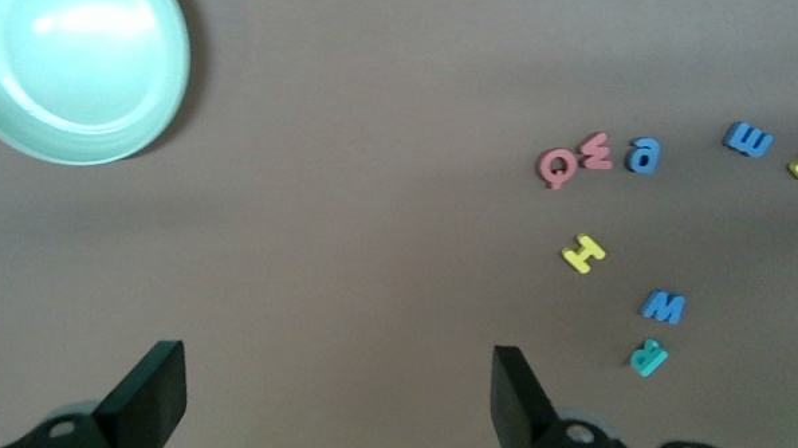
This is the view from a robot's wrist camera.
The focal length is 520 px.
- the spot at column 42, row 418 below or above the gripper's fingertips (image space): below
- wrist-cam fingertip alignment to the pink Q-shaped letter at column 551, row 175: right by 17.6 cm, up by 3.4 cm
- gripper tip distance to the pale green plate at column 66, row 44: 41.1 cm
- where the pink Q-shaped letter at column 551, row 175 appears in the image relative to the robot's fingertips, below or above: above
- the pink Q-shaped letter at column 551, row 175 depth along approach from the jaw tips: 32.3 cm
